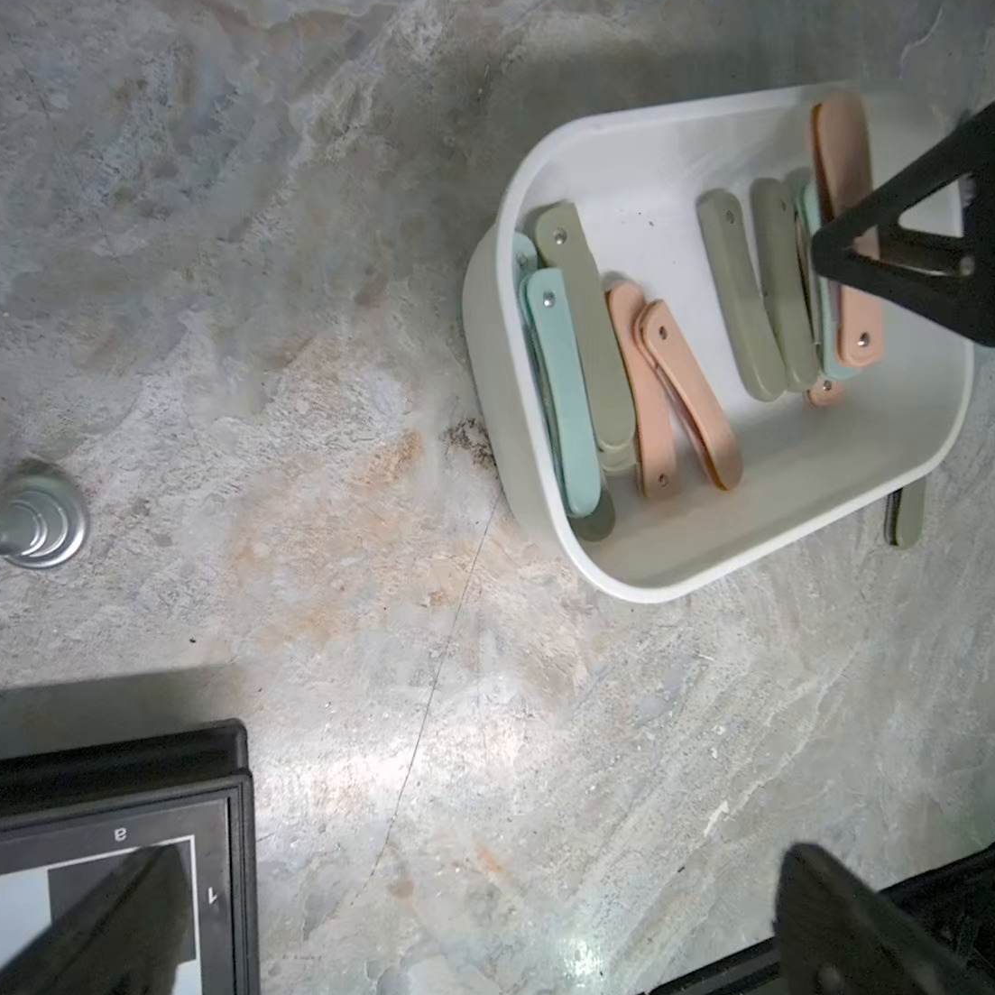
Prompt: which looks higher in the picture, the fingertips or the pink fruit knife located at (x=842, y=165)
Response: the pink fruit knife located at (x=842, y=165)

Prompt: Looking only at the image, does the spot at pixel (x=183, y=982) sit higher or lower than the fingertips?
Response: lower

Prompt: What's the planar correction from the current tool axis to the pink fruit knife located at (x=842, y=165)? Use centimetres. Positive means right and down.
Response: 15, -10

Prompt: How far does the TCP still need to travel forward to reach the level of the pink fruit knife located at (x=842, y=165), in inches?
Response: 9

